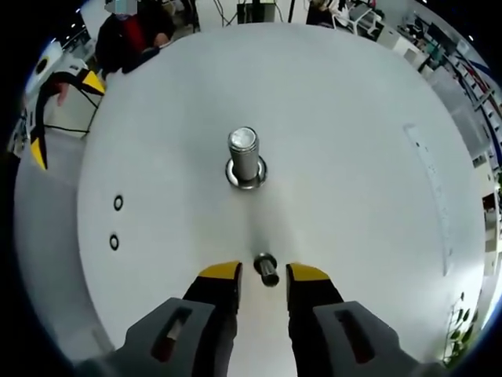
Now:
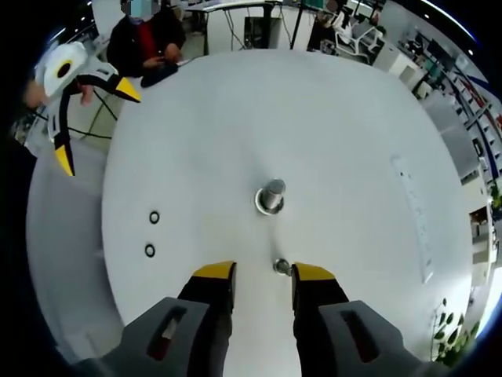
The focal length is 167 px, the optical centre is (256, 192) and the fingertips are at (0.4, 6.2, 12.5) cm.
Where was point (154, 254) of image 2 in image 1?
[118, 246]
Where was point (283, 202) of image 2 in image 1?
[266, 173]
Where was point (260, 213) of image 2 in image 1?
[235, 188]
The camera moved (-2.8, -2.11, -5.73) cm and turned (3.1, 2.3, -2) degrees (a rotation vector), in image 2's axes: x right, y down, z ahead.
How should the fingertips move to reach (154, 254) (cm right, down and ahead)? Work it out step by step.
Same point in image 1: (118, 246)
Lens distortion: too large to triangulate
Depth by eye ≈ 18.4 cm
Right of the camera ≈ -13.9 cm
Down from the camera ≈ 8.4 cm
Offset = (right, down, depth) − fingertips = (-13.9, 8.4, 18.4) − (0.4, 6.2, 12.5) = (-14.3, 2.2, 5.9) cm
Would the fingertips close on that exact spot? no
